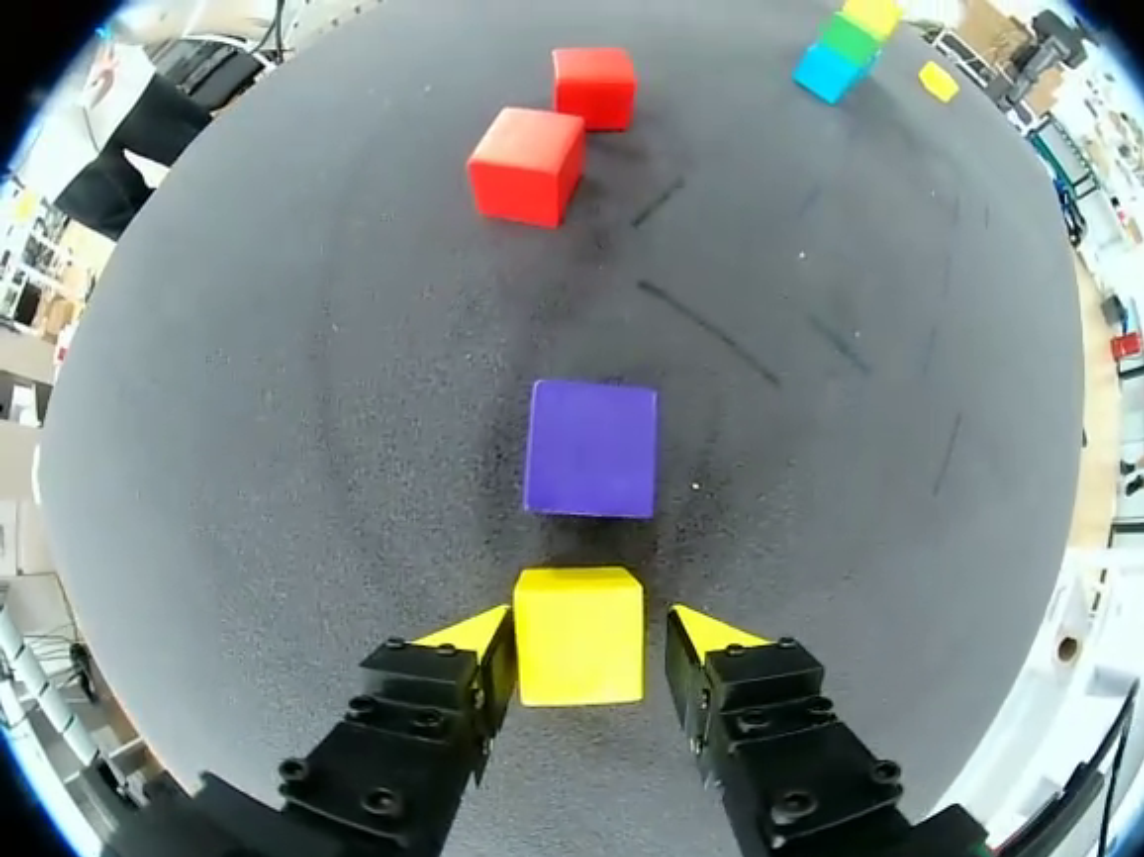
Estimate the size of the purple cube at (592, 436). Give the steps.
Real size: about 3.0 cm
Opposite edges: (587, 517), (596, 385)
Size in pixels = sqrt((596 - 587)^2 + (517 - 385)^2) = 132 px
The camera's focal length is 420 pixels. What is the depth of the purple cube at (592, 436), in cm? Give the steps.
Distance = focal length * real size / size in pixels = 420 * 3.0 / 132 = 9.5 cm
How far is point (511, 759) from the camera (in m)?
0.113
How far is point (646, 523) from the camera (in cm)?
12.4
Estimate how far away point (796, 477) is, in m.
0.131
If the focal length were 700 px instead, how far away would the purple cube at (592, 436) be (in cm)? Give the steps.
Distance = focal length * real size / size in pixels = 700 * 3.0 / 132 = 15.9 cm
